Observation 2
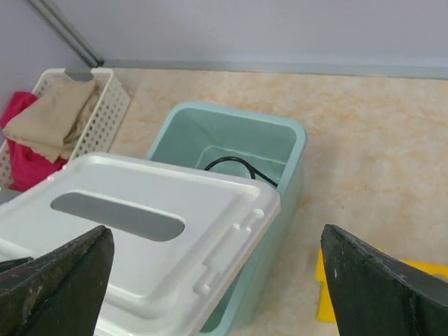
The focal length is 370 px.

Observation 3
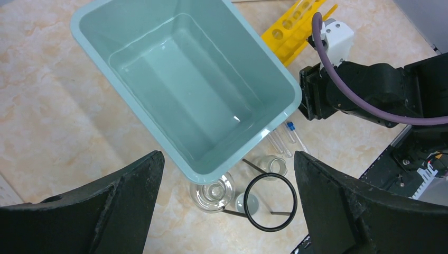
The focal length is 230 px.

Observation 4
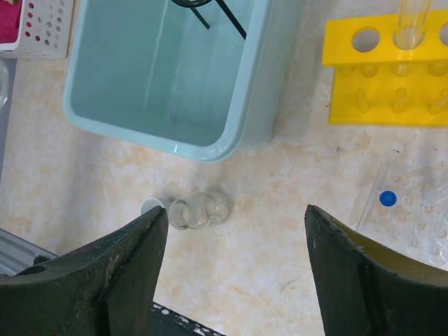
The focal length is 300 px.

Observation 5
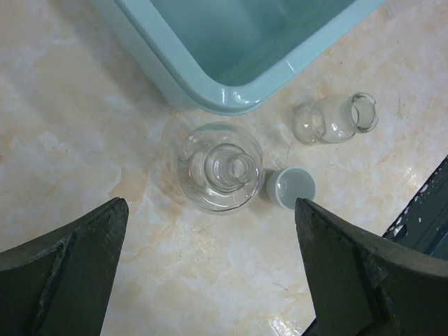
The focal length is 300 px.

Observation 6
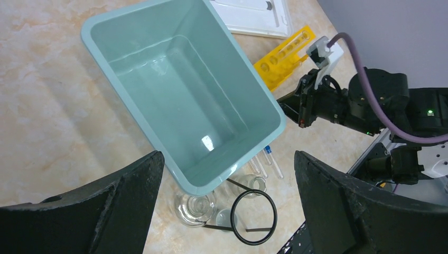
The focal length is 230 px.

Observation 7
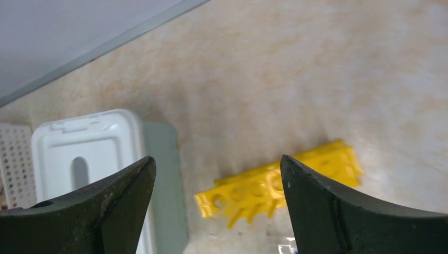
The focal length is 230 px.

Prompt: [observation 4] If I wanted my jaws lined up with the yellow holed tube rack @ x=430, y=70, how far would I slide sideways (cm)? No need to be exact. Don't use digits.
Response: nineteen centimetres right

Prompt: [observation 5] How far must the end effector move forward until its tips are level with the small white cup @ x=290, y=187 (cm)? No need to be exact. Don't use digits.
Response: ten centimetres

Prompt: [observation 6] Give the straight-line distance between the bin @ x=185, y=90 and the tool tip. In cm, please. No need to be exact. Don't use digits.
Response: thirty-seven centimetres

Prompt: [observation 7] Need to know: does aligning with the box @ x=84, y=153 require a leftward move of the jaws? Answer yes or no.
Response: yes

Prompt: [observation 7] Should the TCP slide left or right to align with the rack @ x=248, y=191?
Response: right

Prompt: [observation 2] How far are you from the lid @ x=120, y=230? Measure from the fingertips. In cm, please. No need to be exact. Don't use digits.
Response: twenty-two centimetres

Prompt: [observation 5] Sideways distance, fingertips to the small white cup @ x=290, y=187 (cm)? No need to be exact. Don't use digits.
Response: eight centimetres right

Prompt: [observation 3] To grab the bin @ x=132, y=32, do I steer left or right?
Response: left

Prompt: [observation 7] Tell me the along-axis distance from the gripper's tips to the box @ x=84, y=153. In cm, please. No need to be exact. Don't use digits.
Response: eleven centimetres

